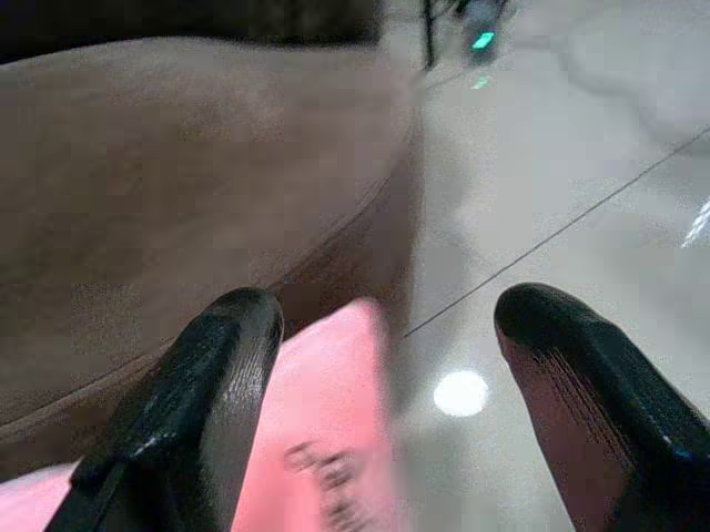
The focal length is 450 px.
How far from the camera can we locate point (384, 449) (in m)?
0.255

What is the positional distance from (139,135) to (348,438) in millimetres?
250

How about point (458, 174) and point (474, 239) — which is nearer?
point (474, 239)

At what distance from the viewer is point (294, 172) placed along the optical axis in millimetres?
309

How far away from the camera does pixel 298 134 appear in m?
0.330

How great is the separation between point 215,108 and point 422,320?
1.440 feet

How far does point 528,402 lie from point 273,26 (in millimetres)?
473

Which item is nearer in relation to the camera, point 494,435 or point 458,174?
point 494,435

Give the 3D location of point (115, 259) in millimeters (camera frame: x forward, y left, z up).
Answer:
(259, 138, 3)

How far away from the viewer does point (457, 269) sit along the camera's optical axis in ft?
2.410

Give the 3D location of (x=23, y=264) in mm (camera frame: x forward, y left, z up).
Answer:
(256, 188, 0)

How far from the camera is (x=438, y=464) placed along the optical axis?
0.525m

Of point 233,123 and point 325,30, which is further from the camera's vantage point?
point 325,30

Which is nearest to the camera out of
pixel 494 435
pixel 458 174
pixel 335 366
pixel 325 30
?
pixel 335 366

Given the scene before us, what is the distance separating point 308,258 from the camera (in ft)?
0.993

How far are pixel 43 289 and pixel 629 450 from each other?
28.2cm

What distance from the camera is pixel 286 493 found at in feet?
0.710

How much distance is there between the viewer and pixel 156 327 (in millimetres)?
254

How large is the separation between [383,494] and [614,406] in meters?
0.215

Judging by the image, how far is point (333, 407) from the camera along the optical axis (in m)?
0.237

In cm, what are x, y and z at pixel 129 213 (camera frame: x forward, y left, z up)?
(27.5, 13.8, 3.1)

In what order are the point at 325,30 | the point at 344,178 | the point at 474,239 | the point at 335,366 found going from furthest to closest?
the point at 474,239 → the point at 325,30 → the point at 344,178 → the point at 335,366

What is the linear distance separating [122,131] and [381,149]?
0.189 metres
